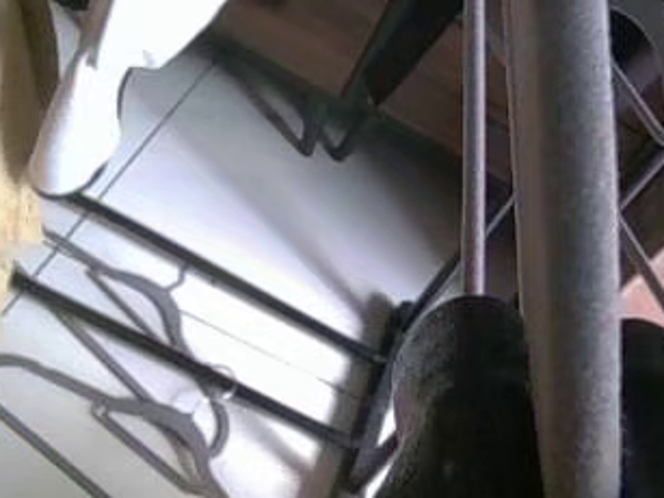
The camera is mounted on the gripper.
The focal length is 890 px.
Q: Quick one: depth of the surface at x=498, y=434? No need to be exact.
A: 7 cm
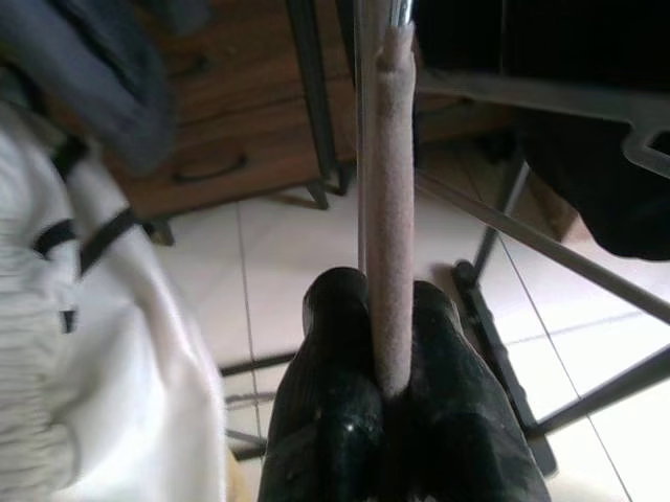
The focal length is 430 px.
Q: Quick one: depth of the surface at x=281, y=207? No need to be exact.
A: 95 cm
